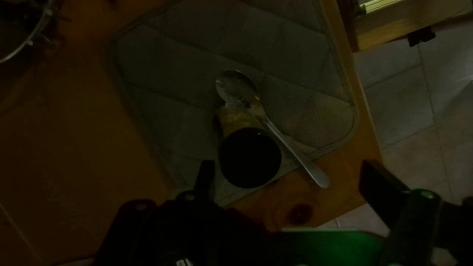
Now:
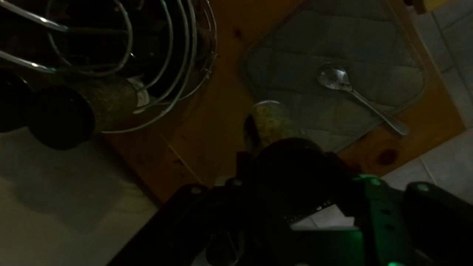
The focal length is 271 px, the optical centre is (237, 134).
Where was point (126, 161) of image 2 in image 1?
out of view
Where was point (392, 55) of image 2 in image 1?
[320, 79]
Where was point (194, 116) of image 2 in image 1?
[17, 111]
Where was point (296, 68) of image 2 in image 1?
[192, 68]
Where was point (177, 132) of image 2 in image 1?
out of view
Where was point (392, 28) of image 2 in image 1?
[323, 43]
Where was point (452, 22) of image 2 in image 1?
[373, 85]
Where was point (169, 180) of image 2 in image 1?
out of view
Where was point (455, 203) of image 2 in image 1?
on the gripper
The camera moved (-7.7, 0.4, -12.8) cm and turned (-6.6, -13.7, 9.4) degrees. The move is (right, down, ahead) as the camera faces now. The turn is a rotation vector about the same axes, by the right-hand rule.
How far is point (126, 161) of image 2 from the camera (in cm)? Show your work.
Same point in image 1: out of view, so can't triangulate
Depth ≈ 46.4 cm
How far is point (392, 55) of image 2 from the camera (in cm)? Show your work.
Same point in image 1: (320, 79)
Lens distortion: small
With the camera's turn undone = (320, 79) rotated by (6.6, 13.7, -9.4) degrees = (388, 17)
Parallax in y = 17 − 55 = -38 px
Pixels from centre = 17 − 134 = -117 px
Depth = (focal length × move down − pixels from centre × move ahead) / parallax = (271 × 0.4 − (-117) × (-12.8)) / (-38) = (108.4 − 1497.6) / (-38) = -1389.2 / (-38) = 36.6 cm
